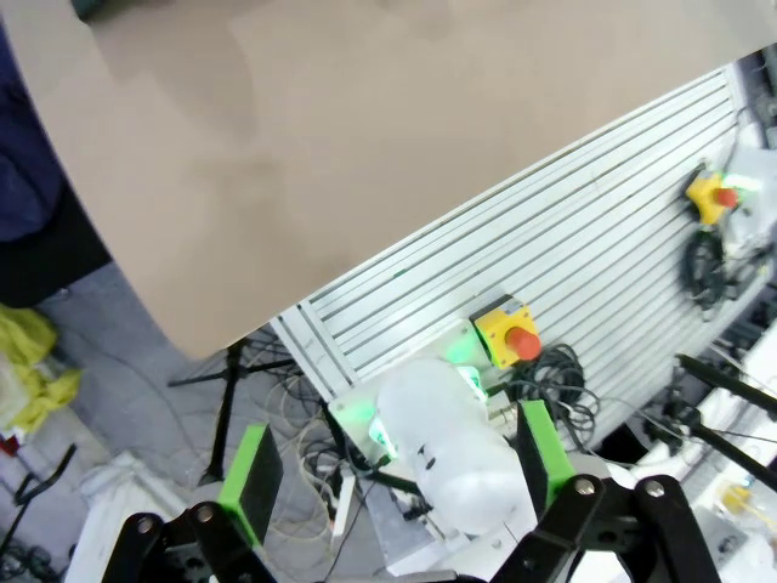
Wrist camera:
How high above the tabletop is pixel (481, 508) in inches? 5.2 inches
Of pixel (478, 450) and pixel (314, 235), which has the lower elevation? Pixel (314, 235)
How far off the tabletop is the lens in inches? 16.6 inches
